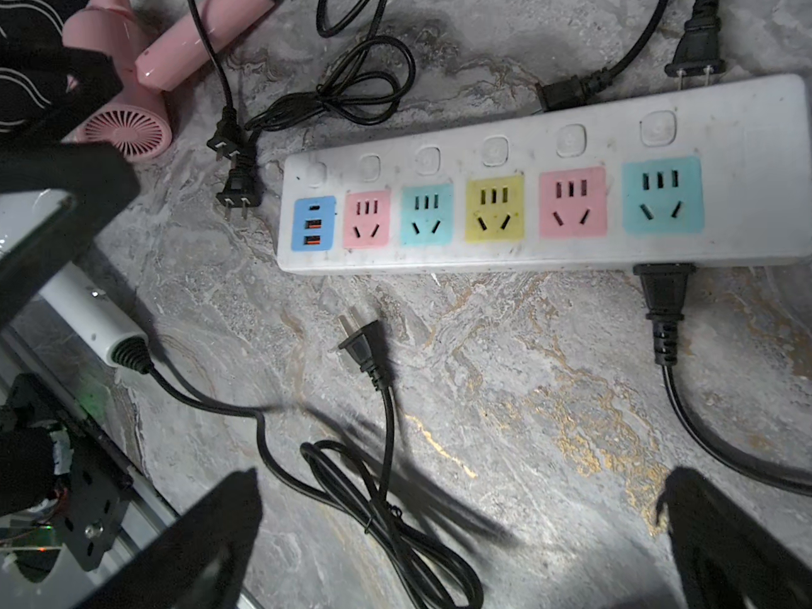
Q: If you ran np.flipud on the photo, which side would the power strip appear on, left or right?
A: right
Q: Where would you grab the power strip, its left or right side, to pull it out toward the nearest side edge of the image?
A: right
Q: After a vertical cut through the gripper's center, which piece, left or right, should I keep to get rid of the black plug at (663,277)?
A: left
